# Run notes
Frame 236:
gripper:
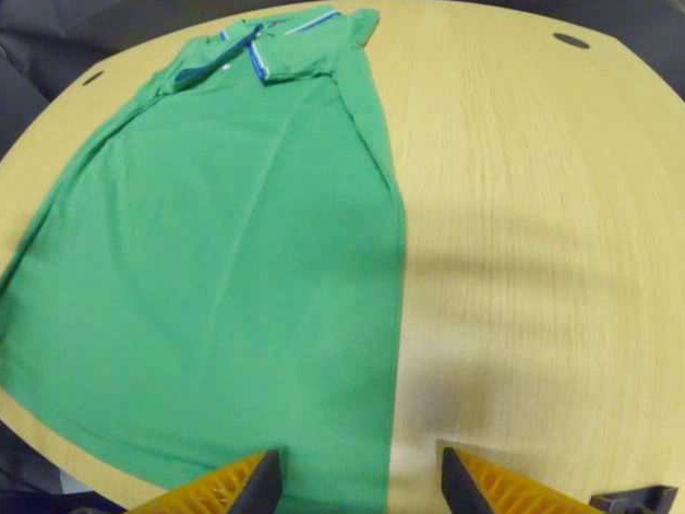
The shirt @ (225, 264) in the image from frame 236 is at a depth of eight inches.
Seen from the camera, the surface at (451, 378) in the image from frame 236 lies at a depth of six inches.
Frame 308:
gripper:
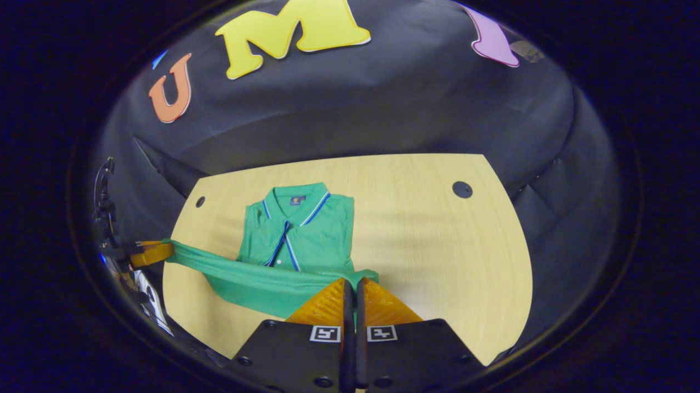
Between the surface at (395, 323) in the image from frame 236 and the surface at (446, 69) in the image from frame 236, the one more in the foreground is the surface at (395, 323) in the image from frame 236.
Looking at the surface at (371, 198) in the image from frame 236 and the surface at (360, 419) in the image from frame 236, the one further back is the surface at (371, 198) in the image from frame 236.
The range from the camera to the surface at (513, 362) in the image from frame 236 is six inches.
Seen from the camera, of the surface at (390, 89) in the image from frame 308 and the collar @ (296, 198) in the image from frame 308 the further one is the collar @ (296, 198) in the image from frame 308.
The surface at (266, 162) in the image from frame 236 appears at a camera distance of nine inches.
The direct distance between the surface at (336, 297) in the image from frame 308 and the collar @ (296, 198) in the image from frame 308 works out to fourteen inches.
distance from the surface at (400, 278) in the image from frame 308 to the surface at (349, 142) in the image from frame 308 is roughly fifteen inches
